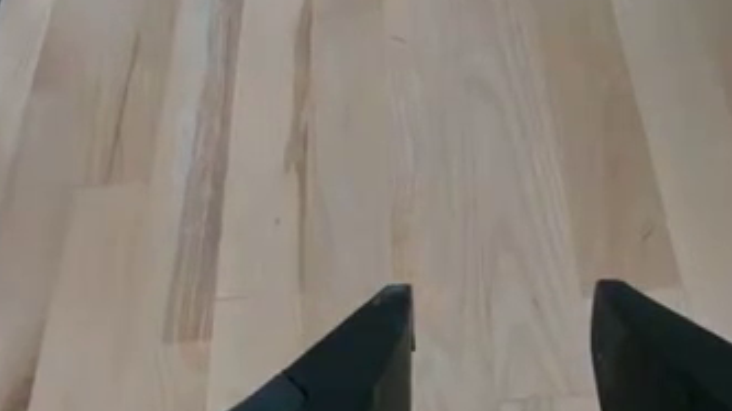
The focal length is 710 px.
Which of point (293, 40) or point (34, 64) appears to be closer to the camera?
point (293, 40)

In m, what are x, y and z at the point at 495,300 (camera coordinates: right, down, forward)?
(0.064, 0.046, 0.347)

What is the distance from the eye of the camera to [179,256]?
0.40 metres

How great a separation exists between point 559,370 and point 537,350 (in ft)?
0.04

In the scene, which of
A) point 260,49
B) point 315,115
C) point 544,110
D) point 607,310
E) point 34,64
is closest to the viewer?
point 607,310

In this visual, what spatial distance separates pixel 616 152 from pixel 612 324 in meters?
0.30

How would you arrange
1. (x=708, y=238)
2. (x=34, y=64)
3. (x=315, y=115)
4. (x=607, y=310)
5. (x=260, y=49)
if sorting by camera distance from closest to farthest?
(x=607, y=310) → (x=708, y=238) → (x=315, y=115) → (x=260, y=49) → (x=34, y=64)

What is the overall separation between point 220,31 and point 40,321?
8.14 inches

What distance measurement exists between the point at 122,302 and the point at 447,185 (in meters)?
0.18

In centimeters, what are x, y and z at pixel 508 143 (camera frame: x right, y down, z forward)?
(7.9, -3.4, 38.7)

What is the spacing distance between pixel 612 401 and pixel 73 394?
33.8cm

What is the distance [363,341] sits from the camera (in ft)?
0.27

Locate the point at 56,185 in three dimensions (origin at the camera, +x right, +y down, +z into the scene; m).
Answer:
(-0.182, -0.012, 0.438)

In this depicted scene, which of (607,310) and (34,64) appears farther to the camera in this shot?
(34,64)

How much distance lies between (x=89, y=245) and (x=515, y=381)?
24.7cm

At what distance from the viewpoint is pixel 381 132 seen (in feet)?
1.34

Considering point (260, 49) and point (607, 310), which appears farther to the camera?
point (260, 49)

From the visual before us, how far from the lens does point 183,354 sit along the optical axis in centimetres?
36.9

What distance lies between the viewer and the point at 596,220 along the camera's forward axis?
13.97 inches

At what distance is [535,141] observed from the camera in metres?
0.38

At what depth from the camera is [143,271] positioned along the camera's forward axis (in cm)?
39.7

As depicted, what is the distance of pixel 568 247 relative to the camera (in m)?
0.35

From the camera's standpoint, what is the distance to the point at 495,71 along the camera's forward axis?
0.41 meters
